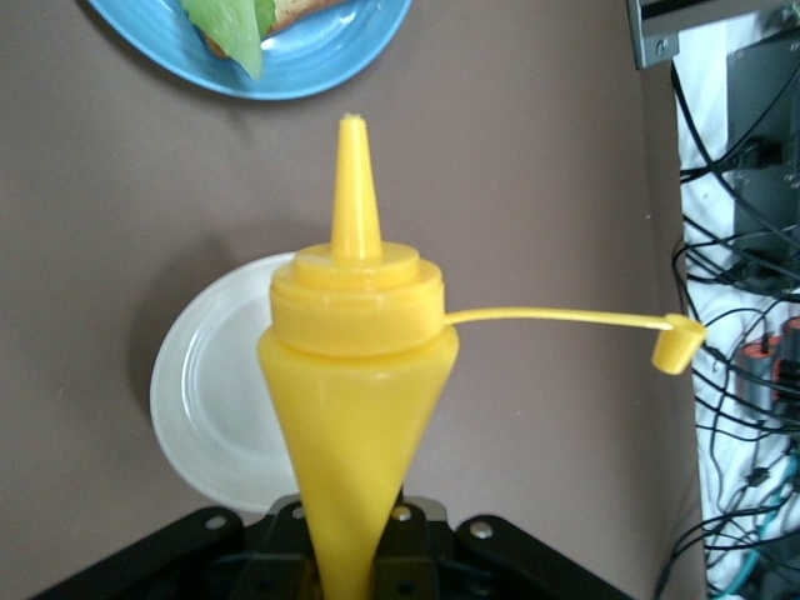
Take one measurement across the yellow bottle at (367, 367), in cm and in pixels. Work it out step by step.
Physical span ≈ 3.9 cm
Opposite edges: (267, 331), (439, 393)
Span in the image = sqrt((439 - 267)^2 + (393 - 331)^2) = 183 px
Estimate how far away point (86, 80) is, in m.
0.263
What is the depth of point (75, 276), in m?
0.287
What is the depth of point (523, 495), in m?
0.496
